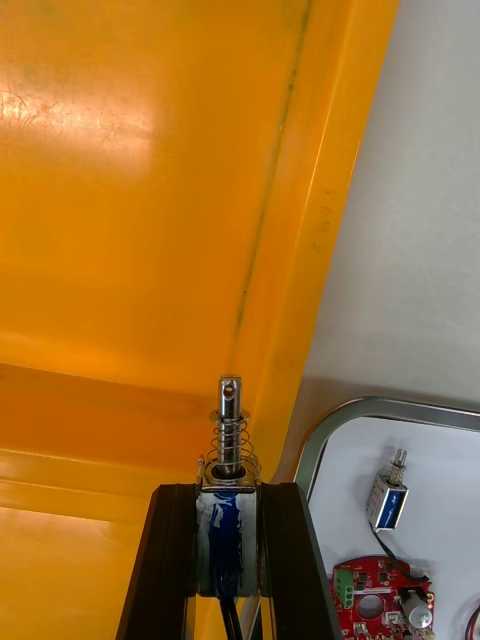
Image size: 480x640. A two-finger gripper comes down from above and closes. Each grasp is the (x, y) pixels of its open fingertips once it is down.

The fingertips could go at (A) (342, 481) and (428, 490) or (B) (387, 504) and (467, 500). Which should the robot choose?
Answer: A

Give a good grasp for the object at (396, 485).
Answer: [[359, 479], [415, 487]]

